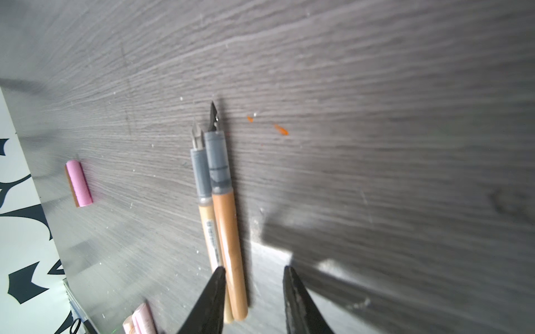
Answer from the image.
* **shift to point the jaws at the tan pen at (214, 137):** Left: 1.9 centimetres and up: 5.9 centimetres.
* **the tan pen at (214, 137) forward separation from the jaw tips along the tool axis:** 2.7 centimetres.
